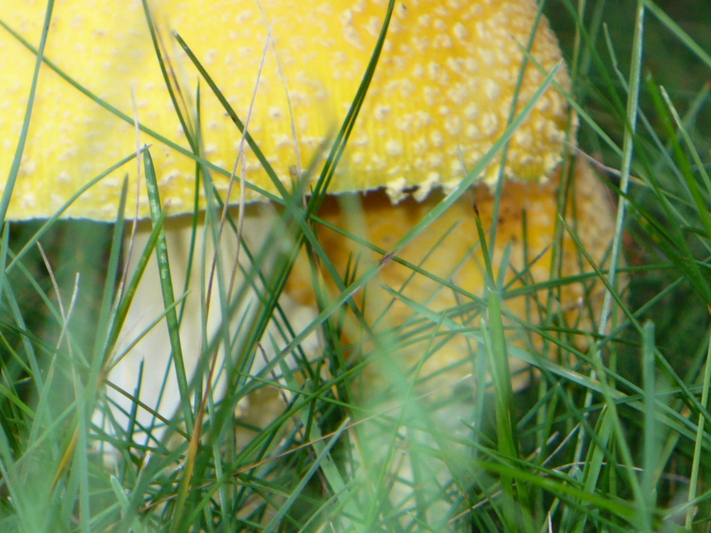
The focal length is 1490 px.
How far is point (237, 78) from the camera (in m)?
0.184
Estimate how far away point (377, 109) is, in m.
0.187
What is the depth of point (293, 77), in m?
0.185
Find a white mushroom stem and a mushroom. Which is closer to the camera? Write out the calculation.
White mushroom stem: at (198, 317), depth ~ 21.9 cm
Mushroom: at (243, 8), depth ~ 18.7 cm
Compare the depths: 18.7 < 21.9
Closer: mushroom
